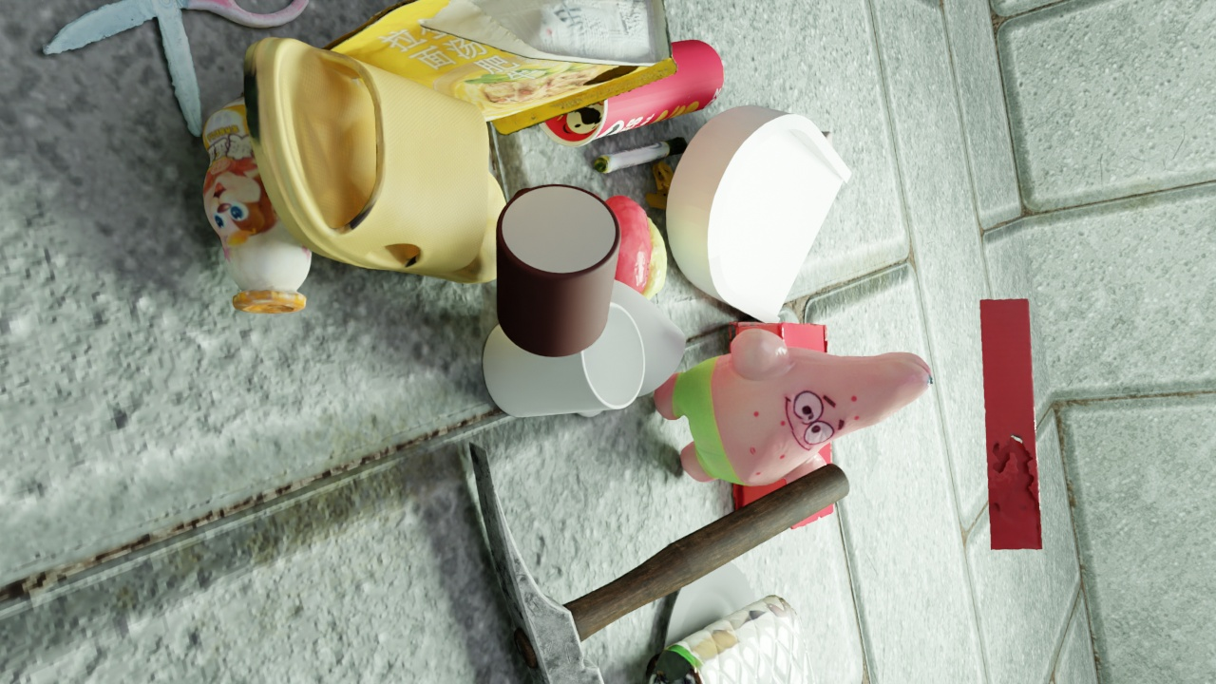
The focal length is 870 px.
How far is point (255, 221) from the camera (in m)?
0.43
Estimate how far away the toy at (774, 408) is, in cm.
74.4
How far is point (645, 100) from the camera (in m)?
0.73
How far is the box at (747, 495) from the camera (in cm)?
103.4
